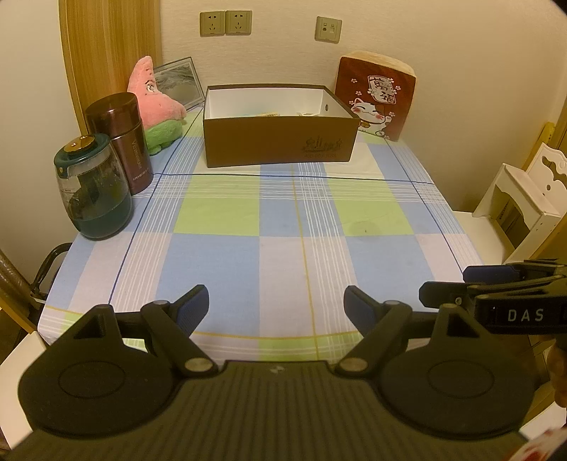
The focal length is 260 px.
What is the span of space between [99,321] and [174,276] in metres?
0.307

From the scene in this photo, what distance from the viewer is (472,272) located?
0.191 metres

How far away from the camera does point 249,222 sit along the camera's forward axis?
458mm

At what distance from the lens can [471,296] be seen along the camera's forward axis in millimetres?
127

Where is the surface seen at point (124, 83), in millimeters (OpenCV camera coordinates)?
(-380, -351, 509)

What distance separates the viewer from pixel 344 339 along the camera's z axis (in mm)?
314

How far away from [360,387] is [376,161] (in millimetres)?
666

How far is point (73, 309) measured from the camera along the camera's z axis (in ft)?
0.967

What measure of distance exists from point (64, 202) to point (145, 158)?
20.0 cm

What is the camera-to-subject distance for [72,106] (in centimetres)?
35.5

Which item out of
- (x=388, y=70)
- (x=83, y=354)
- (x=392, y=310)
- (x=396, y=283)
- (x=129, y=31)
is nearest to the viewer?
(x=83, y=354)

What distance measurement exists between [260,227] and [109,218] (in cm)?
26.2

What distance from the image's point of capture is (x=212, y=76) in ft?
2.621

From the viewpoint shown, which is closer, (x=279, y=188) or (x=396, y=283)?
(x=396, y=283)

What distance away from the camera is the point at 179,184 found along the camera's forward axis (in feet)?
1.719

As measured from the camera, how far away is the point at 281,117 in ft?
1.657

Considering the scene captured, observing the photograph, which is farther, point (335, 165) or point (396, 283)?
point (335, 165)

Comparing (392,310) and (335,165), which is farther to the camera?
(335,165)

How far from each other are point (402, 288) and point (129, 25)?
2.744 feet

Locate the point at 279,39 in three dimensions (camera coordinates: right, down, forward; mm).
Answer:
(7, -614, 721)

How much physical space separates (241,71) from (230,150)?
0.451 meters

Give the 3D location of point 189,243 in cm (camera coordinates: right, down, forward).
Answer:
(-14.2, 3.0, 41.4)

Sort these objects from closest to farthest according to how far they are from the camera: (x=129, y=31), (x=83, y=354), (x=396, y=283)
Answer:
1. (x=83, y=354)
2. (x=396, y=283)
3. (x=129, y=31)
